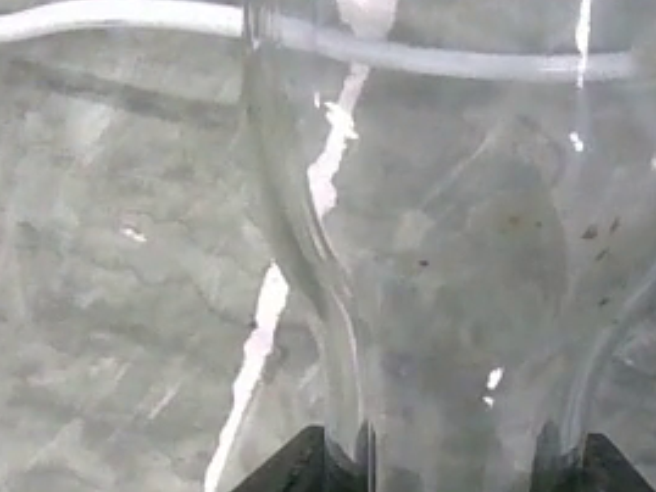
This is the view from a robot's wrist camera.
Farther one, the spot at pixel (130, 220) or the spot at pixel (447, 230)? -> the spot at pixel (130, 220)
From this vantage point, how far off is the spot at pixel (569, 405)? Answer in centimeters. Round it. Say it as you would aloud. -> thirteen centimetres
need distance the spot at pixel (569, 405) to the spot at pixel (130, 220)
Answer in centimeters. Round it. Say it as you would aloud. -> eight centimetres
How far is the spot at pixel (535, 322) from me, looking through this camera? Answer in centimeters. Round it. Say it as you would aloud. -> twelve centimetres
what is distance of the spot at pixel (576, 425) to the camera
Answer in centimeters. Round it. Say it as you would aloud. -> thirteen centimetres
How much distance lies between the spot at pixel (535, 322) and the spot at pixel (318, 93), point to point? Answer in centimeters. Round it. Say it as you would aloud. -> four centimetres
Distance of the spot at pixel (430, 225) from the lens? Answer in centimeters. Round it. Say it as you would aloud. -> thirteen centimetres
